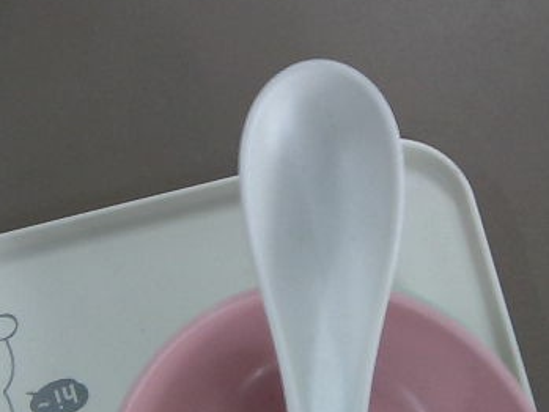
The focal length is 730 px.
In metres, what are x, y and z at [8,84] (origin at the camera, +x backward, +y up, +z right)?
(-0.371, 0.063, -0.137)

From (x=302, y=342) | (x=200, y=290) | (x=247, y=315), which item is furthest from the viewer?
(x=200, y=290)

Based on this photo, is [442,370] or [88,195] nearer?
[442,370]

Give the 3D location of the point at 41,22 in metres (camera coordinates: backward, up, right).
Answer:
(-0.374, 0.096, -0.121)

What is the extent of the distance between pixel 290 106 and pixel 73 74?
183mm

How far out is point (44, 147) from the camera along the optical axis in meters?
0.363

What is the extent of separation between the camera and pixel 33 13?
1.233ft

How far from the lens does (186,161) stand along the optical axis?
352 mm

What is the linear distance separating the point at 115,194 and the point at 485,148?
0.177m

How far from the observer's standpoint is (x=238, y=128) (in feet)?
1.151

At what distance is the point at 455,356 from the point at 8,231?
219mm

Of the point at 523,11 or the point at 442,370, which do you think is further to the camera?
the point at 523,11

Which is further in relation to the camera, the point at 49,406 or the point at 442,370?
the point at 49,406

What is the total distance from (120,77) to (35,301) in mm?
117

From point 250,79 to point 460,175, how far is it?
11.0cm

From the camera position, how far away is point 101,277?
0.346m

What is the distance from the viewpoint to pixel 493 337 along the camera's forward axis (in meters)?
0.320

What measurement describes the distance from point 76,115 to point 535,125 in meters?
0.222

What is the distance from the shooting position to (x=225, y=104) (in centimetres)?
35.4

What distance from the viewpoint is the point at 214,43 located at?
36.0cm

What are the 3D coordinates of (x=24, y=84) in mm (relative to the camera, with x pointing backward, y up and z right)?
(-370, 63, -129)

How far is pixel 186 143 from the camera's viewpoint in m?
0.353

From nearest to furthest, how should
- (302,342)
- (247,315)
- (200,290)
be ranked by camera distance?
(302,342) → (247,315) → (200,290)
